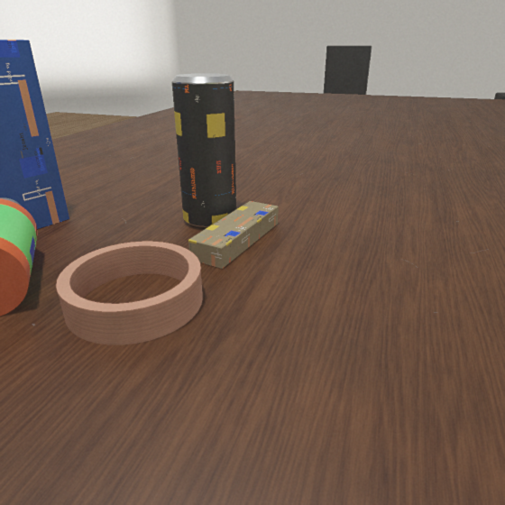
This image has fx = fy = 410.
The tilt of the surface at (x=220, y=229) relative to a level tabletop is 0 degrees.
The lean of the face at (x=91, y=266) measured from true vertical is 0 degrees.
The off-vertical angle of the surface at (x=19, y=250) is 26 degrees.
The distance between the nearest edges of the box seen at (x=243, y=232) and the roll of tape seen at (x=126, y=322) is 2.0 cm.
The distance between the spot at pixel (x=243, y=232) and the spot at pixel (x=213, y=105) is 10.7 cm.
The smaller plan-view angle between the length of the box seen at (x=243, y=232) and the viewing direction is 28 degrees.
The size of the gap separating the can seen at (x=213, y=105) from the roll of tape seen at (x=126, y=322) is 7.7 cm.
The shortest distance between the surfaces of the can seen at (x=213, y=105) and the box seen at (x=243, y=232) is 0.6 cm.
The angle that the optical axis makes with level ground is 27 degrees.
